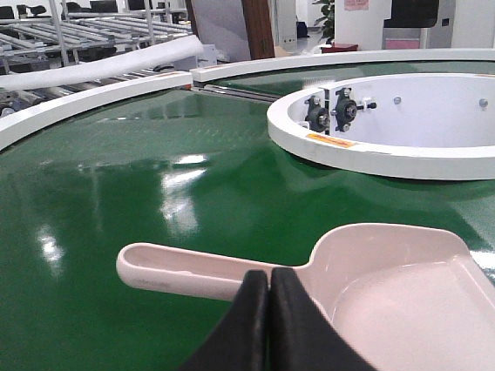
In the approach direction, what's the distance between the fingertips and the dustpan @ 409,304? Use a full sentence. The gripper's remaining advance to be level with the dustpan @ 409,304 is 18.6 centimeters.
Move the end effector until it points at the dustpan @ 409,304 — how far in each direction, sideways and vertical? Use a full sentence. In its own frame, the gripper should go toward the dustpan @ 409,304 by 11.7 centimeters right and 14.2 centimeters down.
